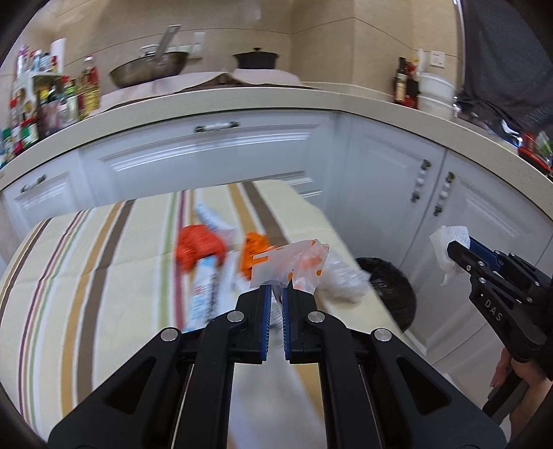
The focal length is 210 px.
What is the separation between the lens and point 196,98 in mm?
426

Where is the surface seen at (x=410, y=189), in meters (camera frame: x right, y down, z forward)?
(0.357, -0.091, 0.488)

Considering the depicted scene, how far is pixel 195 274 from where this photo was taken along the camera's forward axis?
0.772 feet

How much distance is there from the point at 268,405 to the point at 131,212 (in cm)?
42.4

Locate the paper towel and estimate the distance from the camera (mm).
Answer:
[447,241], 167 mm

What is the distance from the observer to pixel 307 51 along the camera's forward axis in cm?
80.2

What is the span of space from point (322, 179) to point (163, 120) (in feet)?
1.922

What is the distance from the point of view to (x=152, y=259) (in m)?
0.273

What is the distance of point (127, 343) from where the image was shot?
16.4 centimetres

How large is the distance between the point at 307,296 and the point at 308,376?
0.127 m

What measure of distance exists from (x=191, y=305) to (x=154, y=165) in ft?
1.463

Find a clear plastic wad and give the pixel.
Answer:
[340,276]

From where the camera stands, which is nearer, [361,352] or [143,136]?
[361,352]

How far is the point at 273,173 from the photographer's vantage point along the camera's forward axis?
67.8 centimetres

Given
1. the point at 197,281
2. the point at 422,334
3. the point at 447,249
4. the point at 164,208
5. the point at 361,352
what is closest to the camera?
the point at 361,352

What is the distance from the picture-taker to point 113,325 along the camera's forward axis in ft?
0.583

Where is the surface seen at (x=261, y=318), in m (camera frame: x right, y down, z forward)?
(-0.006, 0.038, 0.079)

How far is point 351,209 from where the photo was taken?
0.743m

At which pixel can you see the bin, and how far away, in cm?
[390,286], 57.6 cm

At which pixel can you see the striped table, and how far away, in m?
[104,276], 0.233 m
